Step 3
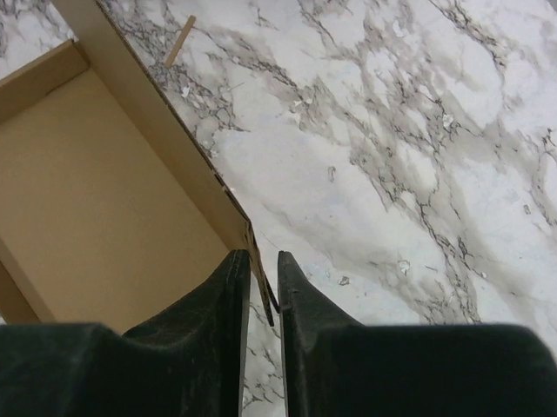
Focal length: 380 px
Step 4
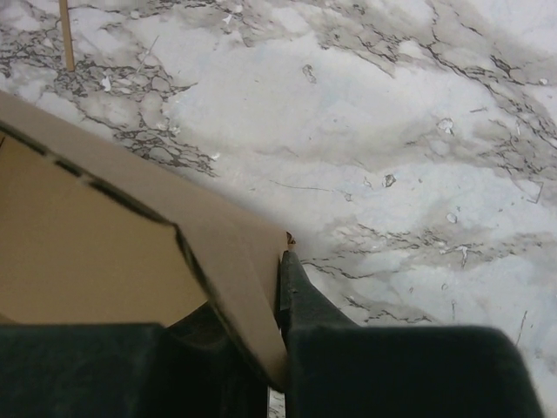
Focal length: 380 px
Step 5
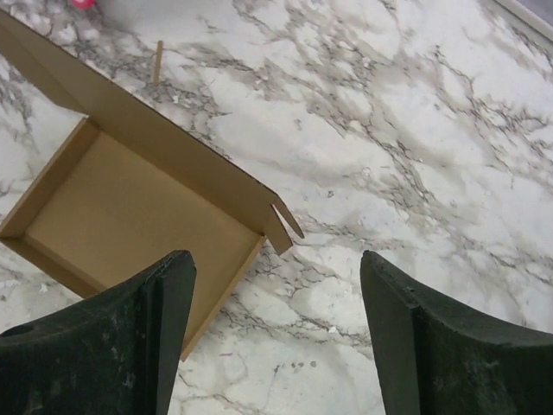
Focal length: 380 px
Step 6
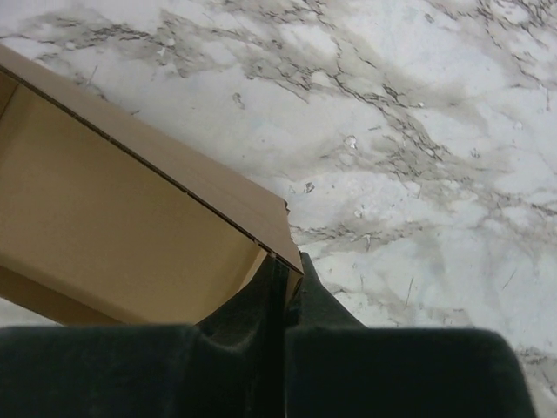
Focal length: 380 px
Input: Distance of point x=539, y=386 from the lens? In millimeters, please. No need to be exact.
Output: 296
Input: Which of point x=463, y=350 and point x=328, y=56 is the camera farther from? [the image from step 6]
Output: point x=328, y=56
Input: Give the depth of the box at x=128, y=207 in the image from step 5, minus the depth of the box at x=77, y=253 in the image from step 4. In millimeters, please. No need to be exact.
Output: 133
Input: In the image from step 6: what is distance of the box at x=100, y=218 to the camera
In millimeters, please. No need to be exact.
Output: 268
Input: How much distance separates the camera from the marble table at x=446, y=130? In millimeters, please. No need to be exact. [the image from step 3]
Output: 295
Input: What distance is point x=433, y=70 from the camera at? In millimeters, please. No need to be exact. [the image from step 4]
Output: 217
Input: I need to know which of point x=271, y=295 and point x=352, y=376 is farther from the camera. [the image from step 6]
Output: point x=271, y=295
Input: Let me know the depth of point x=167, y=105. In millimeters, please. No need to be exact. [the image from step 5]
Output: 386
